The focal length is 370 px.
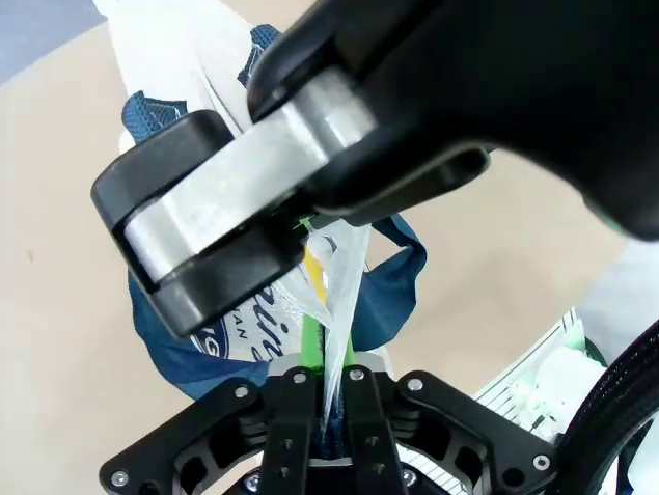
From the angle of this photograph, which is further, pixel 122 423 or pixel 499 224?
pixel 499 224

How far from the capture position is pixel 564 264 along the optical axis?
0.483 m

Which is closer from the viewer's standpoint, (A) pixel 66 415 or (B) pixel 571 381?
(A) pixel 66 415

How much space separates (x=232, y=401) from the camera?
0.329 feet

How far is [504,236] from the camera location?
0.447 metres

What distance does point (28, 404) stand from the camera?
289mm

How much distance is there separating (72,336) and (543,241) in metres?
0.591

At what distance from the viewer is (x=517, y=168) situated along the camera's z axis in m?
0.455

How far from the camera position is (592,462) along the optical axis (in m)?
0.065

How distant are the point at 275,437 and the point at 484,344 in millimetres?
421

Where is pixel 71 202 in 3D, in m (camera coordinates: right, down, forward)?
(-0.257, -0.047, 0.311)

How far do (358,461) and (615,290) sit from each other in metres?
0.933

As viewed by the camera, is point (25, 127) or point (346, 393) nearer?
point (346, 393)

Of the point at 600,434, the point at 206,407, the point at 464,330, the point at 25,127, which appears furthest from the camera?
the point at 464,330

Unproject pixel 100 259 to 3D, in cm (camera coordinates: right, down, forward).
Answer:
(-22.4, 1.0, 32.0)

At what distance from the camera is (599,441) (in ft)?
0.213

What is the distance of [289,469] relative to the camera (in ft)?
0.236

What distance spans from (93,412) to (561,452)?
408mm

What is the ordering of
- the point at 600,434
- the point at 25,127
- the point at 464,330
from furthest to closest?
the point at 464,330 > the point at 25,127 > the point at 600,434

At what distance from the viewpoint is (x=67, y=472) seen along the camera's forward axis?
0.974 ft

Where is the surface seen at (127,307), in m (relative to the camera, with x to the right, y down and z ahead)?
(-0.198, 0.057, 0.327)

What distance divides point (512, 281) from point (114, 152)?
49.1 centimetres

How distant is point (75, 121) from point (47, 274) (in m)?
0.157
